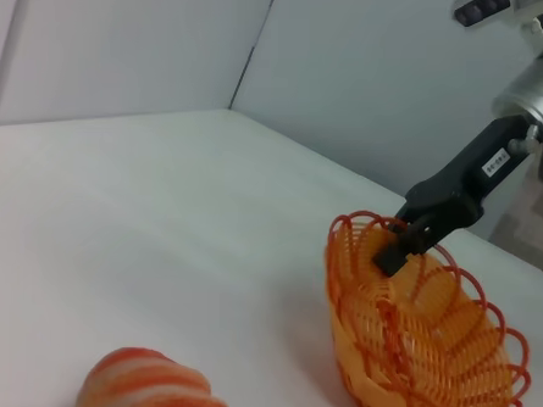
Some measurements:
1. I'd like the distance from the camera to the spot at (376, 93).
around 34.6 inches
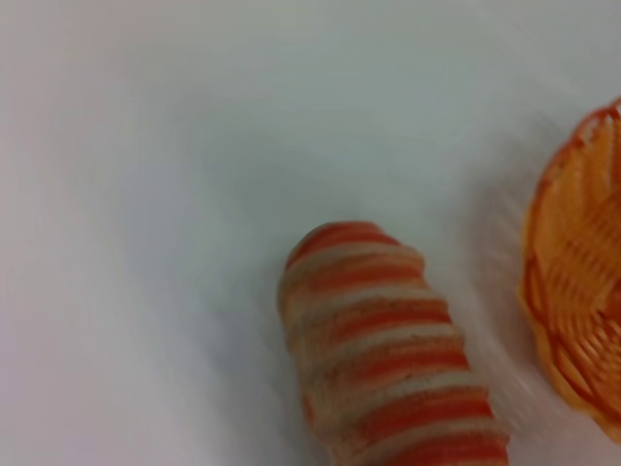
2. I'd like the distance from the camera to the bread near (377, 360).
around 7.2 inches
